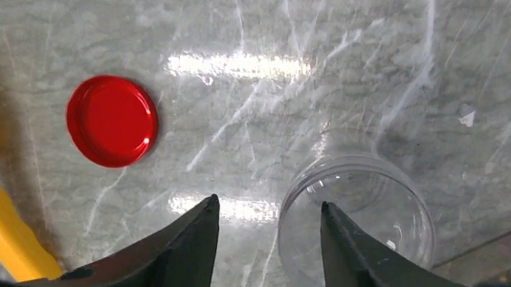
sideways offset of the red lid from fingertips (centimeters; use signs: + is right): -12.1
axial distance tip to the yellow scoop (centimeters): 4.6
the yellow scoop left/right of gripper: left
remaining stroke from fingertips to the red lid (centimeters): 11.5
